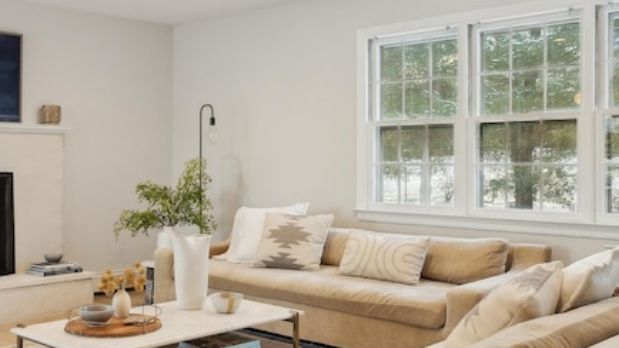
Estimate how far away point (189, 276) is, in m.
3.68
